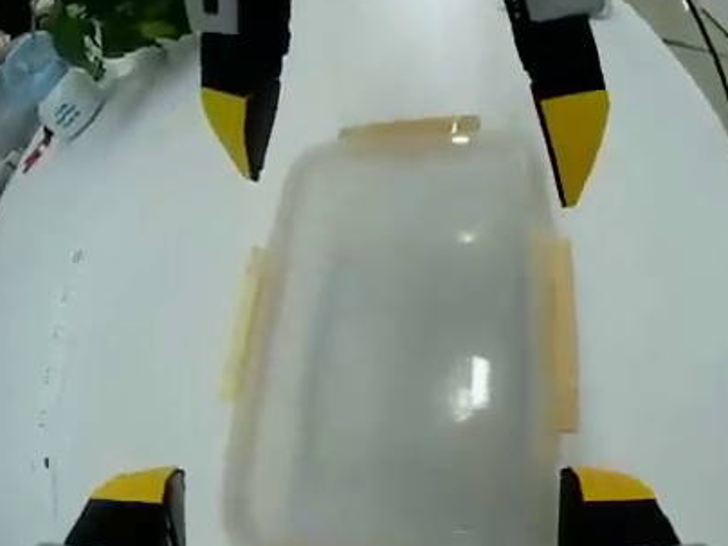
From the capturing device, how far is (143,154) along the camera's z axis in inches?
13.61

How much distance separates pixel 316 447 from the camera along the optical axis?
0.577ft

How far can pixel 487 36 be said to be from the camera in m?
0.28

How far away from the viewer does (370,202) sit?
229 millimetres

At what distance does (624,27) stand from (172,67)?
0.56 metres

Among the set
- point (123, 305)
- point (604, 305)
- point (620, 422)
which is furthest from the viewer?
point (123, 305)

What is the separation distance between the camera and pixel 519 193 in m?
0.20

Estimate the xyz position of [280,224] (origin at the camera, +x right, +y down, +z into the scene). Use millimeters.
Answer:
(-54, -32, 242)

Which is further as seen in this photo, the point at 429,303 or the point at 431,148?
the point at 431,148

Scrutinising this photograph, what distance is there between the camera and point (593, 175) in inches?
7.74

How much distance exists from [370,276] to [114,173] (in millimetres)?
340

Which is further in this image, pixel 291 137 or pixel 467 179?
pixel 291 137

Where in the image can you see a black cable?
[694, 11]

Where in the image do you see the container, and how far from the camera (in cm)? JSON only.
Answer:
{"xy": [406, 346], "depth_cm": 18.6}

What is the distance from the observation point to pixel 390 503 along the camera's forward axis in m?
0.15

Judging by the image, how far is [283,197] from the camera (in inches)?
9.89

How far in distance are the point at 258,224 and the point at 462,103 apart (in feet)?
0.54

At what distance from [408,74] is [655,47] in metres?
0.25

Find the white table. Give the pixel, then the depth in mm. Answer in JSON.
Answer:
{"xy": [87, 330], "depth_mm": 263}

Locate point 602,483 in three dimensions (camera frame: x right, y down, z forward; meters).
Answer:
(0.064, 0.056, 0.076)
